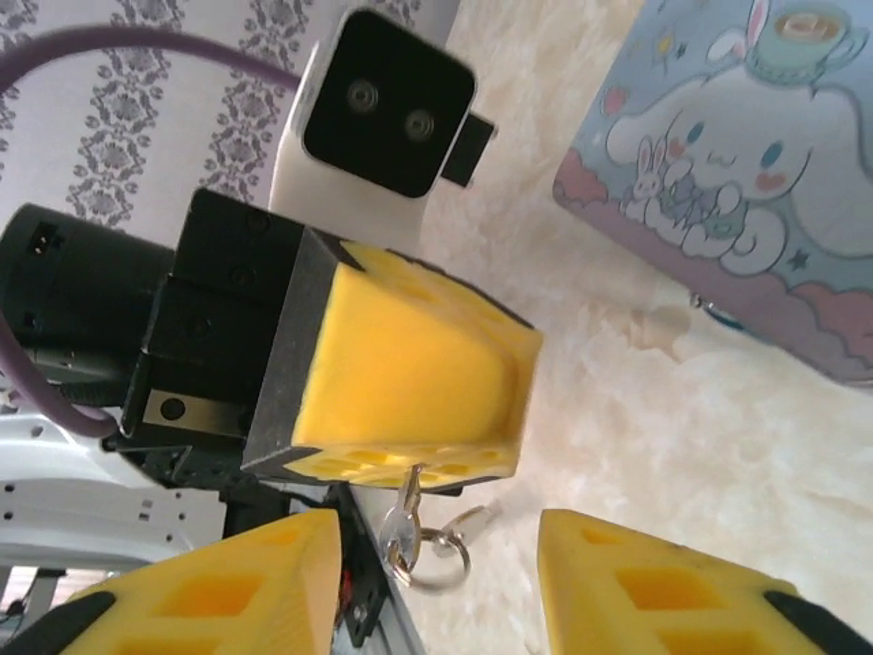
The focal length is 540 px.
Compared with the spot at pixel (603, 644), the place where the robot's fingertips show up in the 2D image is higher.
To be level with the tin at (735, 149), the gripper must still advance 0.11 metres.
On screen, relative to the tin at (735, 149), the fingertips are lower.
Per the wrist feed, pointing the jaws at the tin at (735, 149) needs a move up.
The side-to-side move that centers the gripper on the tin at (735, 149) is 0.10 metres right.
